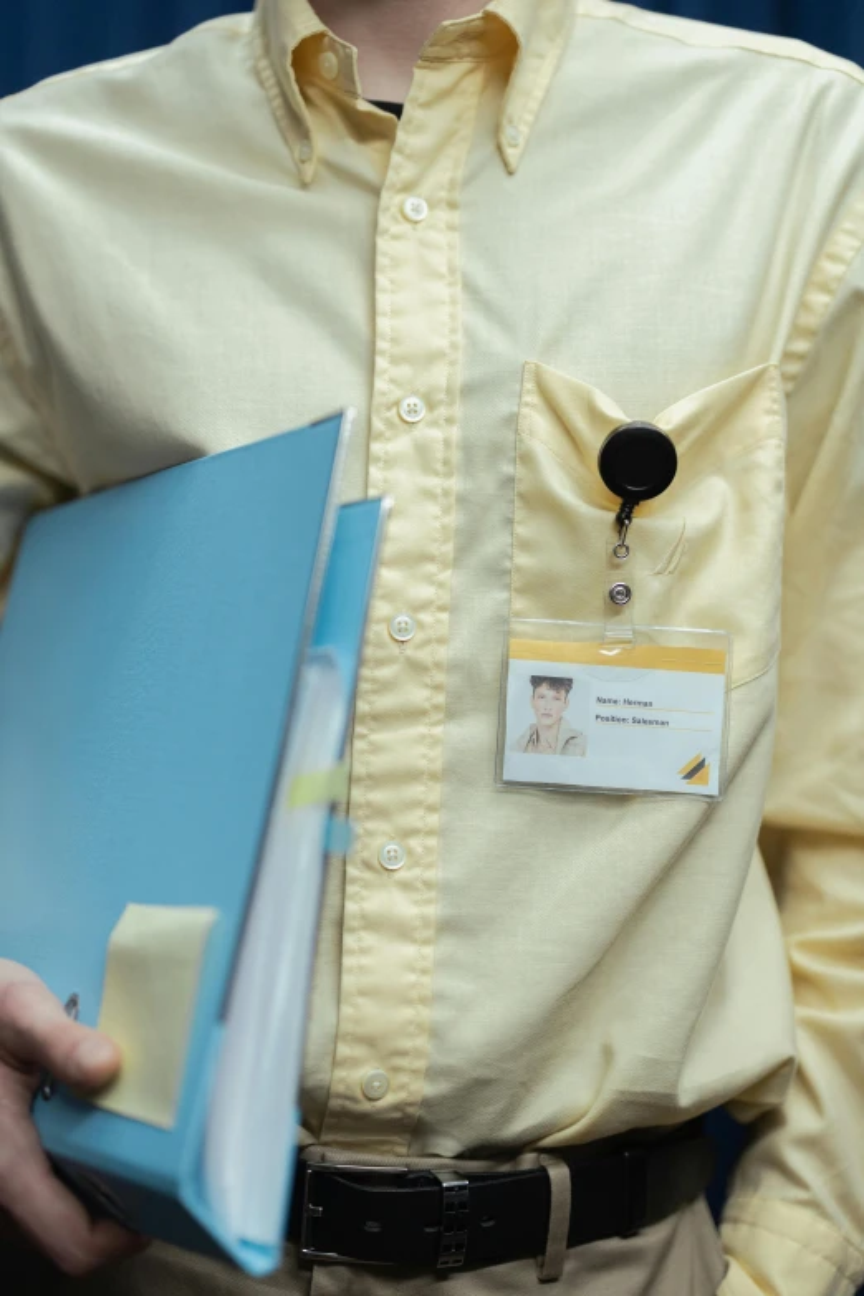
Please determine how far apart the belt loop at (556, 1220) and the yellow sticky note at (153, 1005) are.
Options: 6 inches | 25 inches | 12 inches
12 inches
How far from the camera would you say point (133, 1103) is?
Options: 29 inches | 15 inches | 55 inches | 8 inches
29 inches
How far from the camera would you say the yellow sticky note at (153, 1005) is?
Options: 29 inches | 48 inches | 80 inches | 133 inches
29 inches
Quick one: depth of the white paper at (273, 987)?
Options: 117 inches | 13 inches | 57 inches | 28 inches
28 inches
Estimate depth: the belt loop at (556, 1220).
Options: 38 inches | 24 inches
38 inches
